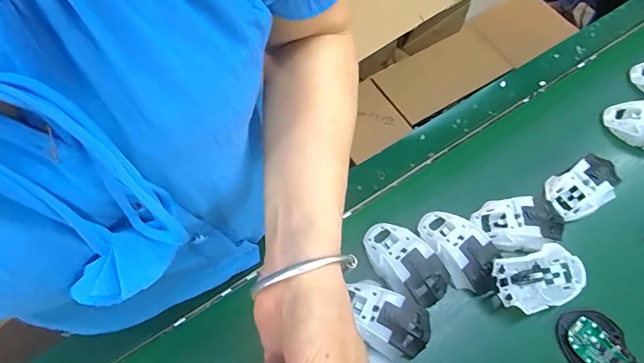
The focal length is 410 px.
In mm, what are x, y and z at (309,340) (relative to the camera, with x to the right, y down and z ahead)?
(-6, 78, 199)

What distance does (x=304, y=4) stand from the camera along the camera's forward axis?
259 mm

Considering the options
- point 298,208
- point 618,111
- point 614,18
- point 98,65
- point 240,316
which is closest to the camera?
point 98,65

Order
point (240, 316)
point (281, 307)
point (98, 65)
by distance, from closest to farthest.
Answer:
point (98, 65) < point (281, 307) < point (240, 316)

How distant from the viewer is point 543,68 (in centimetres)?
61.9

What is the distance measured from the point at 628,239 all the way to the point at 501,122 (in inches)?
9.65

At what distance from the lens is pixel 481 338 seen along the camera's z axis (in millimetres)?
461

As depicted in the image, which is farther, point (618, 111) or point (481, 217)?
point (618, 111)

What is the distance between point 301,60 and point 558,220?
0.401m

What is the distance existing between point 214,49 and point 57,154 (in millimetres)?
80

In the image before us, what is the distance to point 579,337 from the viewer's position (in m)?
0.442

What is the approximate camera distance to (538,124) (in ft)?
2.014

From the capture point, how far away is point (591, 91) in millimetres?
613

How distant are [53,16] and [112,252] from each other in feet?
0.383

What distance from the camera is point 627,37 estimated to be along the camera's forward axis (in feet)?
2.113

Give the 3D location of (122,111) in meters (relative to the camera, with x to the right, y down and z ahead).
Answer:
(-0.085, -0.030, 0.184)

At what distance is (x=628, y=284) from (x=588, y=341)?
9.6 centimetres

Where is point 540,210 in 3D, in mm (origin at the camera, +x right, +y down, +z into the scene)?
(275, 37, 491)

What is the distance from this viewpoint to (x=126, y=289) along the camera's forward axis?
8.98 inches

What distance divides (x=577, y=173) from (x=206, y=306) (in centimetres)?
49.1

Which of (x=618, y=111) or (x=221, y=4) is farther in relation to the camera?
(x=618, y=111)

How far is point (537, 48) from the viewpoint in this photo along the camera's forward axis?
992 millimetres
